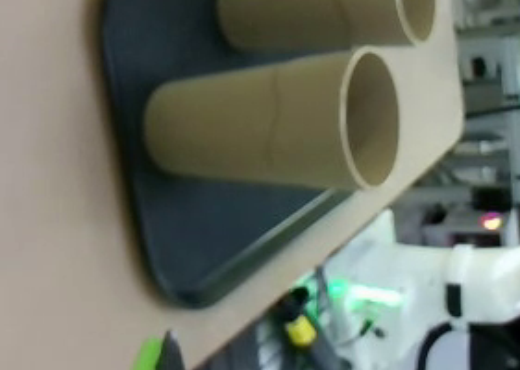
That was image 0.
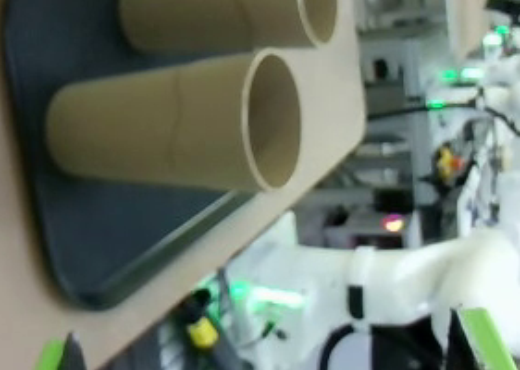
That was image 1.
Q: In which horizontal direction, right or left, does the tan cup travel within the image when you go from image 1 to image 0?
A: right
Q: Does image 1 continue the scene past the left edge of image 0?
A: no
